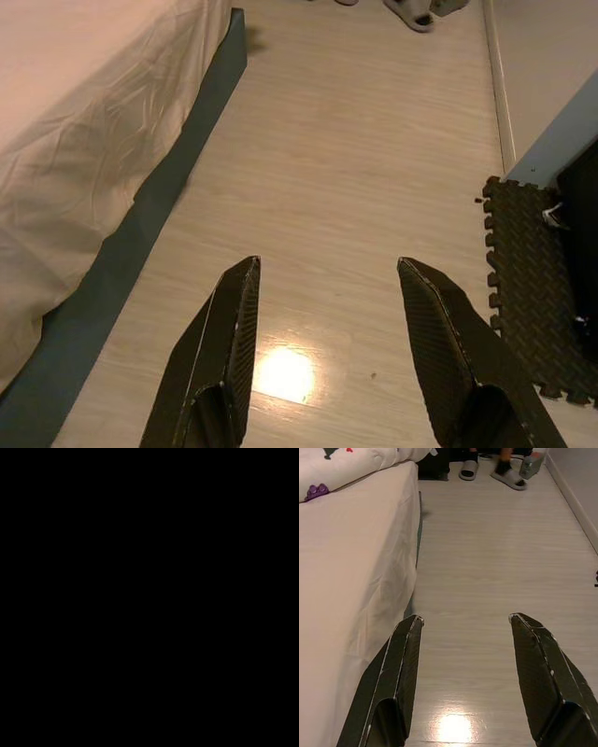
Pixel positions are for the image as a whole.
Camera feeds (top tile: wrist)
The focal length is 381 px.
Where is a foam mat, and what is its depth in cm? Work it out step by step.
Position in the image: (529, 281)
Opposite edges: (503, 183), (561, 390)
Size in the image = sqrt((561 - 503)^2 + (390 - 183)^2) = 215 px
True size ≈ 51.3 cm
Depth = focal length * true size / size in the image = 381 * 51.3 / 215 = 90.9 cm
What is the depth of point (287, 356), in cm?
78.1
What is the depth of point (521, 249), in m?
0.908
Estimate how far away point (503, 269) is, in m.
0.880
